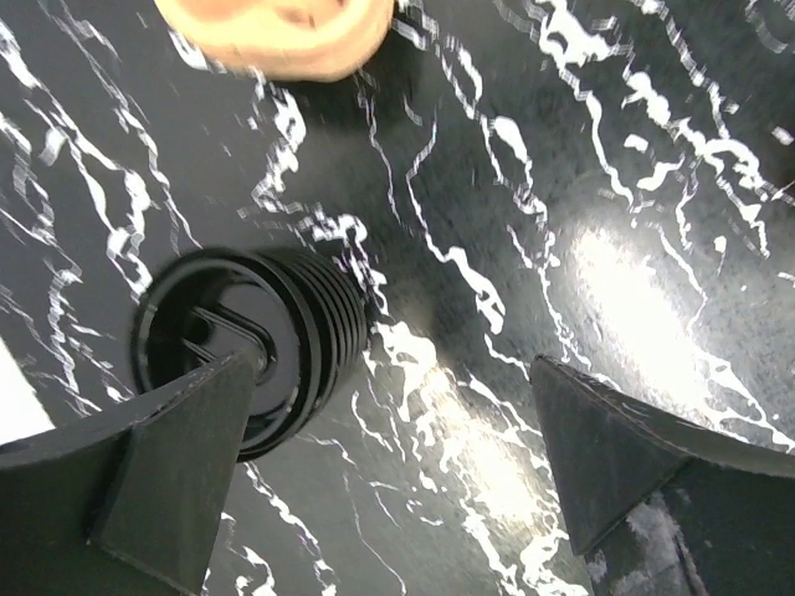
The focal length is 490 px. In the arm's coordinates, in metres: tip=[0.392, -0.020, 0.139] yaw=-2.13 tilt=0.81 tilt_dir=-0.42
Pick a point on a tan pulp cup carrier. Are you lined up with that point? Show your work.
Tan pulp cup carrier: at (304, 40)
Going straight down, the gripper lands at: (429, 322)
Error right in the image ≈ -0.049 m
Error up in the image ≈ 0.127 m
Image right, in the arm's axes = (cos(yaw), sin(yaw)) = (cos(-2.13), sin(-2.13)) = (-0.531, -0.848)
Image up, in the arm's axes = (-sin(yaw), cos(yaw)) = (0.848, -0.531)
Move = error right × image right + error up × image up = -0.049 × (-0.531, -0.848) + 0.127 × (0.848, -0.531) = (0.134, -0.026) m
Goal = tip + move = (0.392, -0.020) + (0.134, -0.026) = (0.526, -0.046) m
Distance to move = √(0.134² + (-0.026)²) = 0.136 m
Lined up (within 0.02 m)? 0.136 ≥ 0.02, so no
